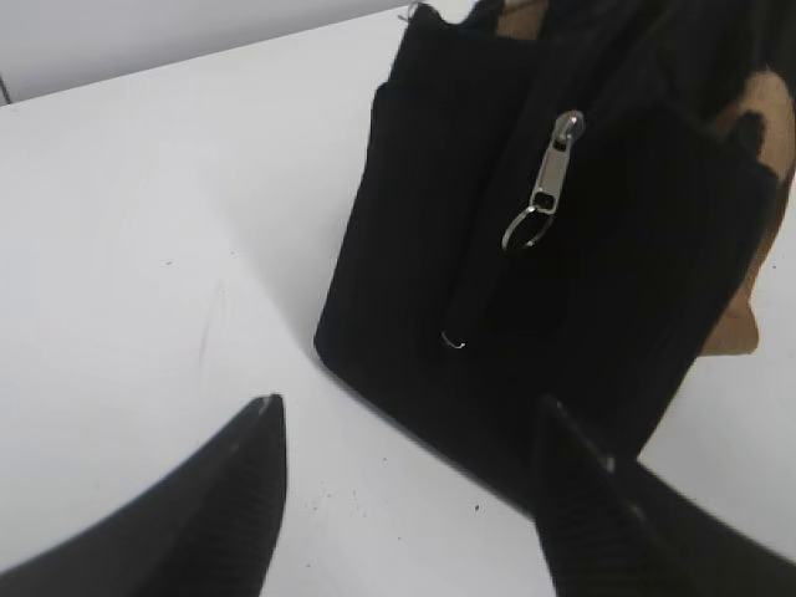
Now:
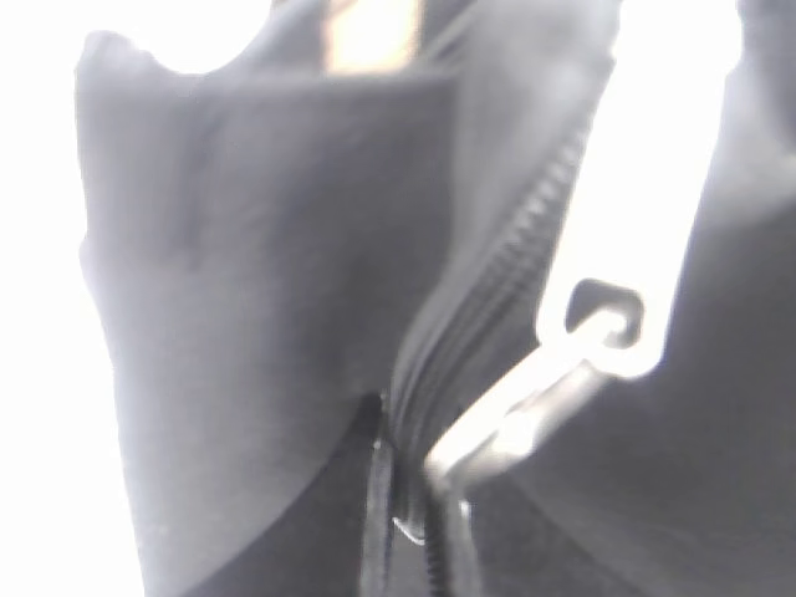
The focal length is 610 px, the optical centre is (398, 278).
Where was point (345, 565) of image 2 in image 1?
on the gripper
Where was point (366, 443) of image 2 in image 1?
on the gripper
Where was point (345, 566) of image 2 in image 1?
on the gripper
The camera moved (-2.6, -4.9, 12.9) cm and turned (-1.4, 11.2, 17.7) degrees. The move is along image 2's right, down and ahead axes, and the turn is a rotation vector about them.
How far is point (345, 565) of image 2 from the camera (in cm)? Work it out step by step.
Match in image 1: it moves with the camera, so can't triangulate
Estimated depth ≈ 6.7 cm
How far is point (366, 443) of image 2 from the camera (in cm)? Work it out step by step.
Match in image 1: it moves with the camera, so can't triangulate
Estimated depth ≈ 9.6 cm
